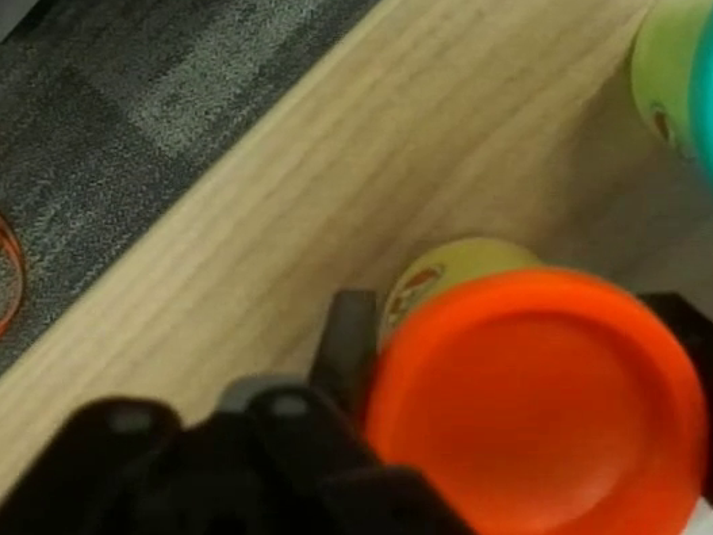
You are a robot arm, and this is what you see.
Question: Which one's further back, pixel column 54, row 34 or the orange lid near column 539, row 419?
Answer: Pixel column 54, row 34.

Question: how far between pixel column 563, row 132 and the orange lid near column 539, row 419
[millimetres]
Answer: Around 62 mm.

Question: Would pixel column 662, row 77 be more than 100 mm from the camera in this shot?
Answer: Yep.

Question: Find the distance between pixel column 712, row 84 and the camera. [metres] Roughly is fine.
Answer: Around 0.13 m.

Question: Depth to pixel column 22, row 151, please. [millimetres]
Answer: Around 1257 mm.

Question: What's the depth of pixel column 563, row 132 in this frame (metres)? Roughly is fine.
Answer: Around 0.19 m.

